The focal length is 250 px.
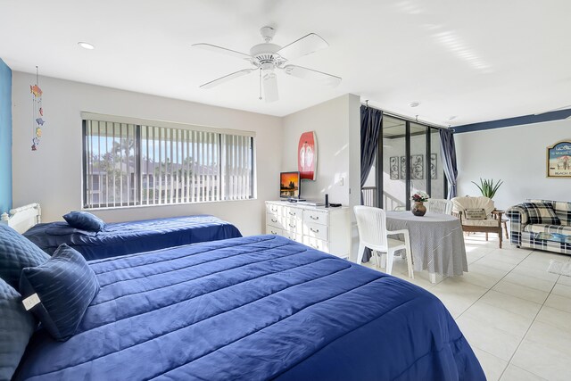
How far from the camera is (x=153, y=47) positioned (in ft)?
7.68

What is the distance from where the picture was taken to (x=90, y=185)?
133 inches

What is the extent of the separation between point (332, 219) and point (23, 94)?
3.96 meters

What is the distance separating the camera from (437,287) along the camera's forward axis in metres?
2.96

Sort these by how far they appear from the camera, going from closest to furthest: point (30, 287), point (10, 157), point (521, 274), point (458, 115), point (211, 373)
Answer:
point (211, 373) < point (30, 287) < point (10, 157) < point (521, 274) < point (458, 115)

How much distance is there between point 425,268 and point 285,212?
208cm

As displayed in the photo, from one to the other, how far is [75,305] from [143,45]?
225 centimetres

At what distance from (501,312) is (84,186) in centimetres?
495

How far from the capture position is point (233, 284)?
137 centimetres

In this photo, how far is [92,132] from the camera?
337cm

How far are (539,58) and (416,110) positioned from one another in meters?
1.98

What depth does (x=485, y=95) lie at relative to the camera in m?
3.79

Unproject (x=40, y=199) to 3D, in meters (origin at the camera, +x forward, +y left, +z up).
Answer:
(3.02, 2.92, -0.11)

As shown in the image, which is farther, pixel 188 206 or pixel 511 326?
pixel 188 206

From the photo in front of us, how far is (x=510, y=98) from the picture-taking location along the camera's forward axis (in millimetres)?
3930

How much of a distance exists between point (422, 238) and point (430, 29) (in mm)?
2189

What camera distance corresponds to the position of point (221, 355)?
0.83 metres

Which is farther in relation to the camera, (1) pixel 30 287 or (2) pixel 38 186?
(2) pixel 38 186

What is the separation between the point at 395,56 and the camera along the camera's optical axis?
2525 millimetres

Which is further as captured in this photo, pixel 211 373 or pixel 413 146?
pixel 413 146

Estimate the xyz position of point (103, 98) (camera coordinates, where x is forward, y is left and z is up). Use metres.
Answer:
(3.35, 2.41, 1.21)

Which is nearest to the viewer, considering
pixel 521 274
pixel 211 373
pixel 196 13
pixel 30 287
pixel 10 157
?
pixel 211 373

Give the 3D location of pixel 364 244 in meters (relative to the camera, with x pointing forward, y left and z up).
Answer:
(3.32, -1.04, -0.70)
